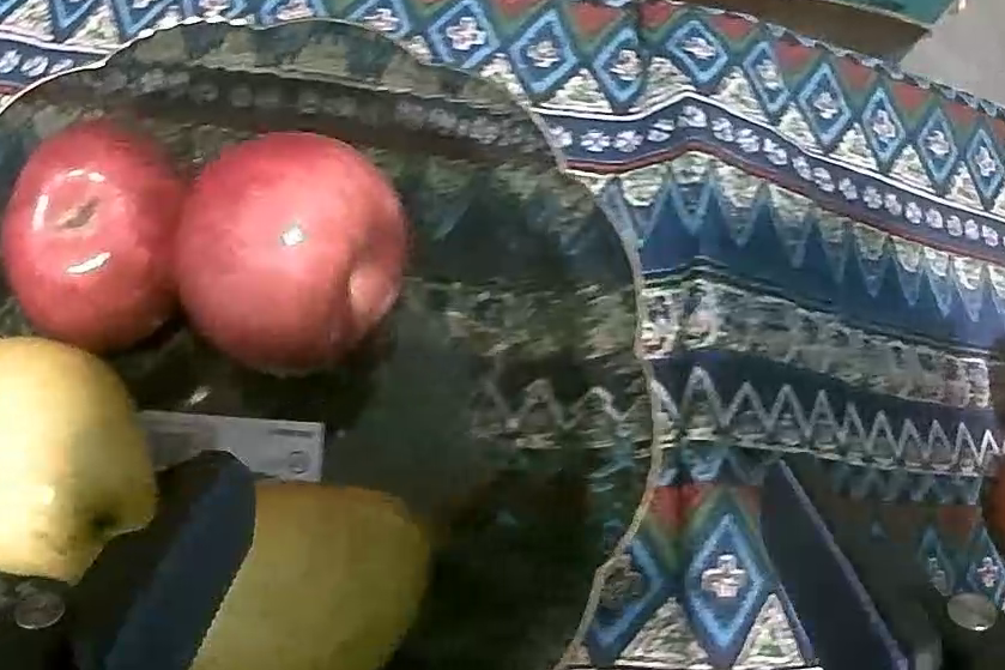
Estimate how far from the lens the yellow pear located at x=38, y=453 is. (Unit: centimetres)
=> It's about 15.8 centimetres away.
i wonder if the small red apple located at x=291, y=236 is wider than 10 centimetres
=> no
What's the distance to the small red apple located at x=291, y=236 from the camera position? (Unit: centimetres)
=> About 19.1 centimetres.
